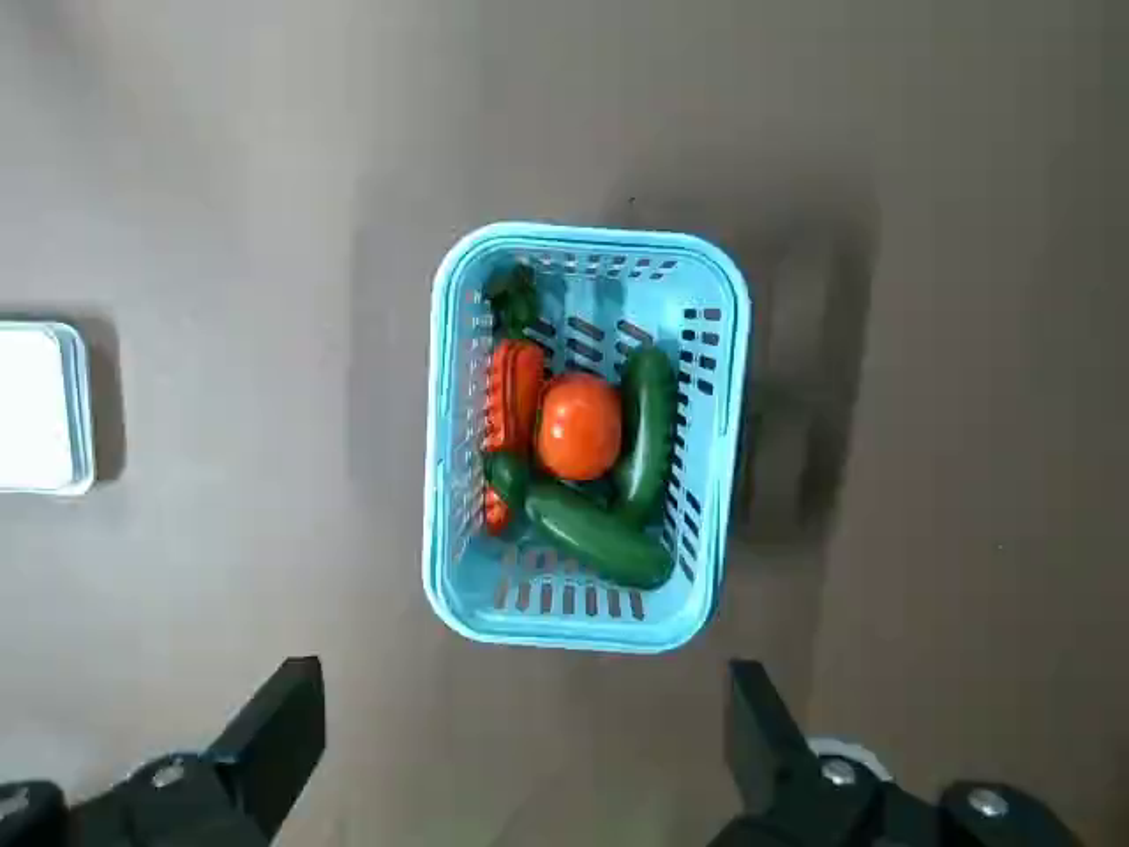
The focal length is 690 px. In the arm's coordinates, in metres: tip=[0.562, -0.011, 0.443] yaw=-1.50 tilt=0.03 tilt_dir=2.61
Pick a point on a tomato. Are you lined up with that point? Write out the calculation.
Tomato: pixel (581, 429)
Where the gripper would land: (565, 431)
Error right in the picture ≈ 0.012 m
Error up in the picture ≈ 0.000 m
Picture right, in the arm's axes = (cos(yaw), sin(yaw)) = (cos(-1.50), sin(-1.50)) = (0.071, -0.997)
Picture up, in the arm's axes = (-sin(yaw), cos(yaw)) = (0.997, 0.071)
Move = error right × picture right + error up × picture up = 0.012 × (0.071, -0.997) + 0.000 × (0.997, 0.071) = (0.001, -0.012) m
Goal = tip + move = (0.562, -0.011) + (0.001, -0.012) = (0.563, -0.023) m
Length of the move = √(0.001² + (-0.012)²) = 0.012 m
Lined up (within 0.02 m)? 0.012 < 0.02, so yes
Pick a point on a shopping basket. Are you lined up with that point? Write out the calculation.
Shopping basket: pixel (715, 443)
Where the gripper would land: (565, 431)
Error right in the picture ≈ 0.098 m
Error up in the picture ≈ 0.001 m
Picture right, in the arm's axes = (cos(yaw), sin(yaw)) = (cos(-1.50), sin(-1.50)) = (0.071, -0.997)
Picture up, in the arm's axes = (-sin(yaw), cos(yaw)) = (0.997, 0.071)
Move = error right × picture right + error up × picture up = 0.098 × (0.071, -0.997) + 0.001 × (0.997, 0.071) = (0.008, -0.098) m
Goal = tip + move = (0.562, -0.011) + (0.008, -0.098) = (0.570, -0.109) m
Length of the move = √(0.008² + (-0.098)²) = 0.098 m
Lined up (within 0.02 m)? 0.098 ≥ 0.02, so no
